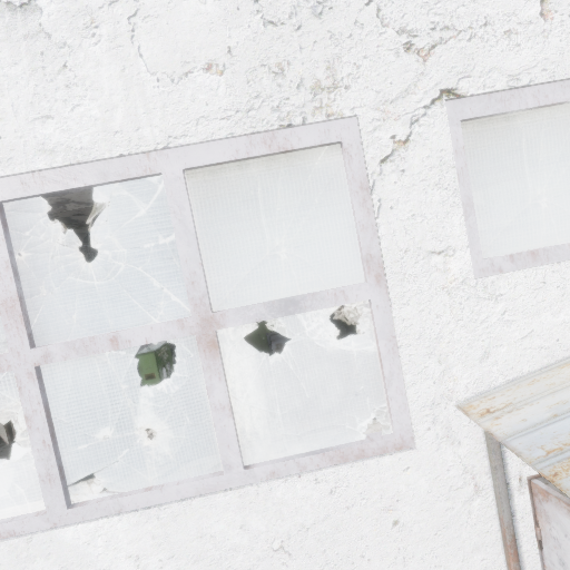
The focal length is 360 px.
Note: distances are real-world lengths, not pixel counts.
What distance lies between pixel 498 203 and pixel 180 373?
47.7ft

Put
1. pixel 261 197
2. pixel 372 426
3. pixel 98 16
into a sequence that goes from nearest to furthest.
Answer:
pixel 98 16
pixel 372 426
pixel 261 197

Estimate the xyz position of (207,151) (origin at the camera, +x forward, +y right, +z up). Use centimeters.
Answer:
(251, -55, 95)

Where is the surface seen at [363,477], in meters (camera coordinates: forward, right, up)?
(2.70, 0.59, -1.43)

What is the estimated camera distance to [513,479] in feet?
9.05

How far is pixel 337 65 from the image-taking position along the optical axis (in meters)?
2.47

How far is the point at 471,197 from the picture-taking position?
2618mm

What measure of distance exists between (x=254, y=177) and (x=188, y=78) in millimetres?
9357

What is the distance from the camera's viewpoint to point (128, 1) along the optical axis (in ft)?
7.79

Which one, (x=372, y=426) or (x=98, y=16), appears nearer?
(x=98, y=16)

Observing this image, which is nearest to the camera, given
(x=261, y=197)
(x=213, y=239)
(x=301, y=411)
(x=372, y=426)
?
(x=372, y=426)

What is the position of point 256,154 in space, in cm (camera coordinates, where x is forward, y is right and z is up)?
(252, -20, 94)

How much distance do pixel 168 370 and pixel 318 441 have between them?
4.54m

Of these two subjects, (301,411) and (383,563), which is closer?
(383,563)

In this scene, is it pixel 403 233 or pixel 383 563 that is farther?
pixel 383 563

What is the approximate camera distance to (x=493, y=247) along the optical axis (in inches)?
365

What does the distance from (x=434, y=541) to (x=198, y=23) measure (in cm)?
415

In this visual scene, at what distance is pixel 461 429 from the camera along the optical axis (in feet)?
8.89

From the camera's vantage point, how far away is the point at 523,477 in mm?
2760

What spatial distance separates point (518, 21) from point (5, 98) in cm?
365

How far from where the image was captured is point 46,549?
2629mm

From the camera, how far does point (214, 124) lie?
2.46 m

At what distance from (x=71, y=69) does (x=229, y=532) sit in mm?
3455
